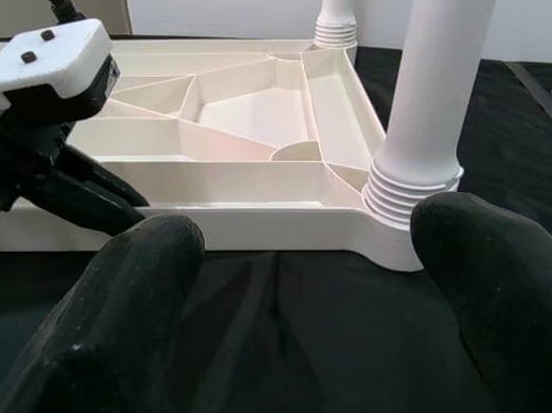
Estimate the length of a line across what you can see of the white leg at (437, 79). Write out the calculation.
Real span ≈ 3.4 cm
Opposite edges: (399, 70), (471, 88)
Span in the image = sqrt((471 - 399)^2 + (88 - 70)^2) = 74 px
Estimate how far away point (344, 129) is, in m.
0.373
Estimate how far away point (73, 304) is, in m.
0.063
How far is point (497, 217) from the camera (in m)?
0.080
